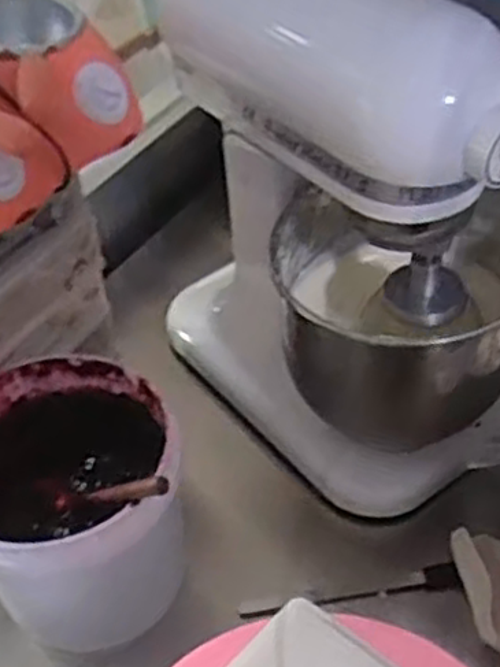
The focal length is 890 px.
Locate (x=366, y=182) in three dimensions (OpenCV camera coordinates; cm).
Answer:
(8.3, -10.5, 65.3)

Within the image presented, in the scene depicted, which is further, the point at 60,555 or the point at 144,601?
the point at 144,601

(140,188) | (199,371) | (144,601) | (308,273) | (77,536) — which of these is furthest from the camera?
(140,188)

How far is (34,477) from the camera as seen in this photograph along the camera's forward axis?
747mm

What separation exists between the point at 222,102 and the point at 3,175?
0.208 metres

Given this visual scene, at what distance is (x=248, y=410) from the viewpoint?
89.9 centimetres

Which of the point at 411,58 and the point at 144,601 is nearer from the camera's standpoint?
the point at 411,58

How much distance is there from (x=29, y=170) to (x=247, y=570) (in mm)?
605

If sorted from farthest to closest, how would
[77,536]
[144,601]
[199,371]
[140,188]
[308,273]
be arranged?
[140,188]
[199,371]
[308,273]
[144,601]
[77,536]

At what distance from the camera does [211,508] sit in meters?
1.044

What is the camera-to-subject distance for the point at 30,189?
0.679 meters

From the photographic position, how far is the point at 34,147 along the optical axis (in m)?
0.661

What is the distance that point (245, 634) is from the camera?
627 millimetres

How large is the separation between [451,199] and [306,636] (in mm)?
324

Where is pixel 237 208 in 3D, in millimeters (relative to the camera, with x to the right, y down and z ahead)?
(-12, -120, 899)

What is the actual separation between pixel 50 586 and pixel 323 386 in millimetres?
280

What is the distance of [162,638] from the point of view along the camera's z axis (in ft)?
3.185

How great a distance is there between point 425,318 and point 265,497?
37.6 cm

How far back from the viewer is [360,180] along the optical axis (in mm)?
658

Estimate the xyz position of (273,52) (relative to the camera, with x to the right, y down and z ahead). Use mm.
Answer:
(18, -212, 718)

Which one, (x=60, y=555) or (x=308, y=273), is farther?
(x=308, y=273)

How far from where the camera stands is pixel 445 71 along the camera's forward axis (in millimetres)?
621

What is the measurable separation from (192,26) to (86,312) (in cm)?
27.6
